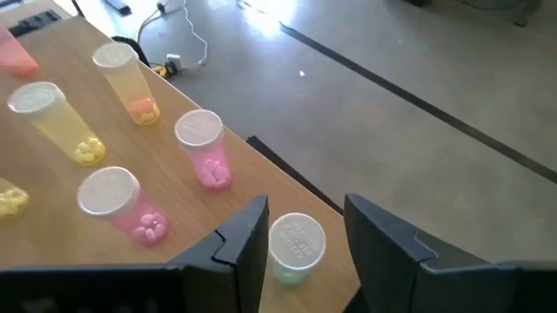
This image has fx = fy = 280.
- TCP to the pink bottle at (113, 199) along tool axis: 2.3 centimeters
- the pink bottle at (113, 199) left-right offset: 9.3 centimeters to the left
